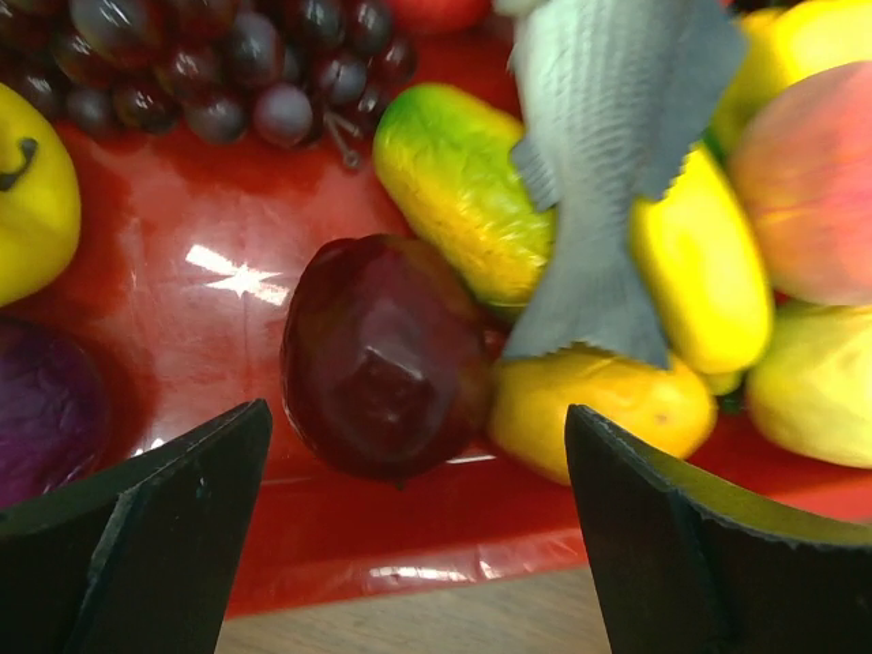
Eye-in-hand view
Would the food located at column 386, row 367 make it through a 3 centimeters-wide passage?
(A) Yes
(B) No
B
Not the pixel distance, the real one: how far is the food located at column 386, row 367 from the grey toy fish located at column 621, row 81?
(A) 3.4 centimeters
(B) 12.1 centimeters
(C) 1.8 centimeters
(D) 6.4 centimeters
B
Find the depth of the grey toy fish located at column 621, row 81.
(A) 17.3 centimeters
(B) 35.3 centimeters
A
